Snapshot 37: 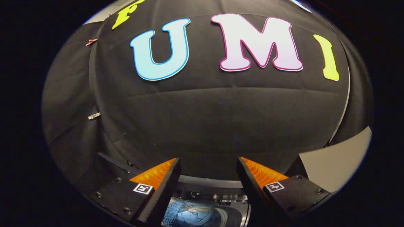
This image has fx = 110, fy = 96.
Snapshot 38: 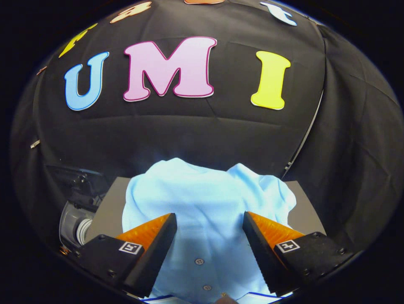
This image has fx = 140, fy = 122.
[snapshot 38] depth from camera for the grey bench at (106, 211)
16.6 cm
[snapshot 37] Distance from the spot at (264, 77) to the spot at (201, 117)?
27.2 cm
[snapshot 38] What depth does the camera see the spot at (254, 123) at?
52.8 cm
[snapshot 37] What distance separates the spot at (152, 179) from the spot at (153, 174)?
1.1 cm
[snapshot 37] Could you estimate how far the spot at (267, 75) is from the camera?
30.7 cm
